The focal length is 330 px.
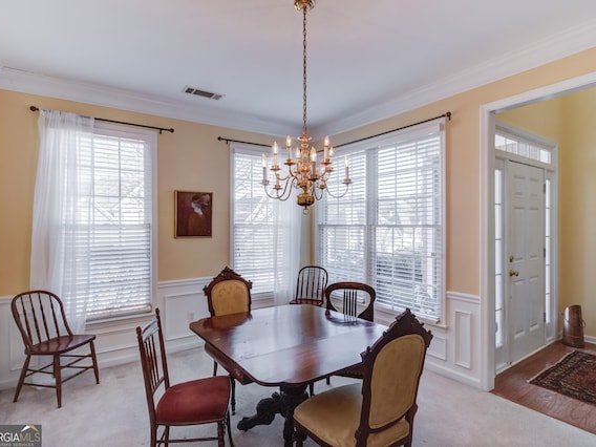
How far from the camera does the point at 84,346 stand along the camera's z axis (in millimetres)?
3528

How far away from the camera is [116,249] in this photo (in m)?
3.68

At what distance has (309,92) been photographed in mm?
3613

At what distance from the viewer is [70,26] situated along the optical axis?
2.46 metres

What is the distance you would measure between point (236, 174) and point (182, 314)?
6.18 ft

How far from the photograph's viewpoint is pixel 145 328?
2010 mm

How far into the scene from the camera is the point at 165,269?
395cm

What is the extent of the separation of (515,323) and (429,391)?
141 centimetres

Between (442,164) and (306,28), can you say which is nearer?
(306,28)

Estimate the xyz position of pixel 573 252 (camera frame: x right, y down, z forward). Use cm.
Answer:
(366, 38, 425)

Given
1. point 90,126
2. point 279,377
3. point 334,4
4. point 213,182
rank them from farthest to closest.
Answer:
point 213,182 > point 90,126 > point 334,4 > point 279,377

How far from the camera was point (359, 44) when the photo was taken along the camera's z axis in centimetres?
261

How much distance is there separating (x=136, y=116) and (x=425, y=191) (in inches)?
130

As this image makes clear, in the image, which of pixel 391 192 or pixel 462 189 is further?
pixel 391 192

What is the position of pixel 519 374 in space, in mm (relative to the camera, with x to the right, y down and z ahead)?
(2254, 1527, 3267)

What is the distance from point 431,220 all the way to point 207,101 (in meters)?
2.87

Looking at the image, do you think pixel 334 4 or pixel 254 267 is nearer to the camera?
pixel 334 4

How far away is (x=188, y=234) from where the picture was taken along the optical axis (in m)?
4.08

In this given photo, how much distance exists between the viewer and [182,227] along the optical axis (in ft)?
13.2

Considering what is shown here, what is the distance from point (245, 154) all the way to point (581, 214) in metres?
4.50

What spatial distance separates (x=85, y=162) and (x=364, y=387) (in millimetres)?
3450

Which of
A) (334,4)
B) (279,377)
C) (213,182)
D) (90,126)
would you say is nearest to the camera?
(279,377)

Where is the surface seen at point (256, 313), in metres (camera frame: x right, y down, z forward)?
(-0.36, 0.80, 2.95)
